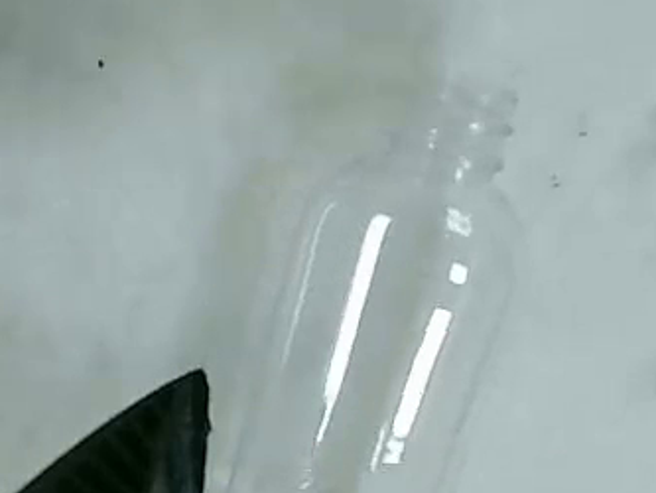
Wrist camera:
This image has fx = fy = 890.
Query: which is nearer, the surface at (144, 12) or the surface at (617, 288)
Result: surface at (144, 12)
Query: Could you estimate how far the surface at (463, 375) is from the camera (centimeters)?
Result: 18.3
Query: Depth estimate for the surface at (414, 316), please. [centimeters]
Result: 17.7
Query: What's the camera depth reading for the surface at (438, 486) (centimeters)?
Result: 19.1
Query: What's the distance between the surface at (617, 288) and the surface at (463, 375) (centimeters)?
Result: 3.5
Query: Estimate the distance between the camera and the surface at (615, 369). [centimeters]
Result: 18.6
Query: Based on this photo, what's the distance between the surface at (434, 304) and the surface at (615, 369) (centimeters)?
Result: 4.2
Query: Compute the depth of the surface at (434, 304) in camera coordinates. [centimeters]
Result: 17.7
